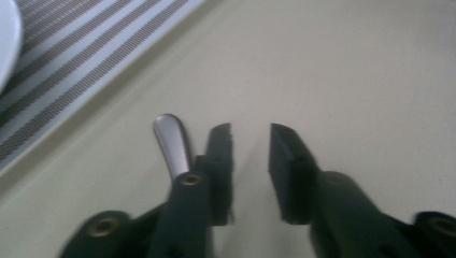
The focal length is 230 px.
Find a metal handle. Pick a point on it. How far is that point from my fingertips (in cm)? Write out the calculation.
Where the fingertips would meet: pixel (248, 144), depth ~ 11.4 cm
Metal handle: pixel (172, 141), depth ~ 14.8 cm
Ahead = object depth - fingertip depth = 14.8 - 11.4 = 3.4 cm
Right of the fingertips ~ -4.5 cm
Down from the fingertips ~ 0.0 cm
Distance = sqrt(ahead**2 + right**2 + down**2) = sqrt(3.4**2 + (-4.5)**2 + 0.0**2) = 5.6 cm
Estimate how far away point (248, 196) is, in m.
0.14
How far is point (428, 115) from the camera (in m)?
0.16
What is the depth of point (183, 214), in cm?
6.0
